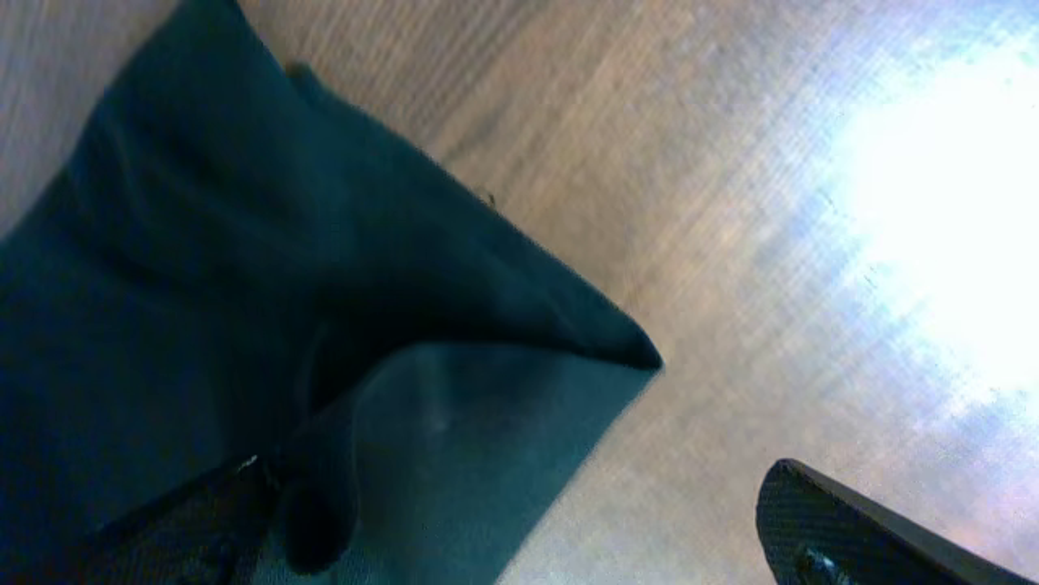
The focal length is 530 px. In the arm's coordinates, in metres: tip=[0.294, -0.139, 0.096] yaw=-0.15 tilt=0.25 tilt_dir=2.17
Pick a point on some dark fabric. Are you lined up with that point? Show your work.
Dark fabric: pixel (262, 275)
Going straight down, the gripper lands at: (565, 318)
Offset right in the picture ≈ -0.121 m
Offset up in the picture ≈ 0.012 m
Picture right, in the arm's axes = (cos(yaw), sin(yaw)) = (cos(-0.15), sin(-0.15)) = (0.989, -0.149)
Picture up, in the arm's axes = (-sin(yaw), cos(yaw)) = (0.149, 0.989)
Move = offset right * picture right + offset up * picture up = -0.121 * (0.989, -0.149) + 0.012 * (0.149, 0.989) = (-0.118, 0.030) m
New position = tip + move = (0.294, -0.139) + (-0.118, 0.030) = (0.176, -0.109) m
Length of the move = sqrt((-0.118)^2 + 0.030^2) = 0.122 m
Lined up (within 0.02 m)? 0.122 >= 0.02, so no
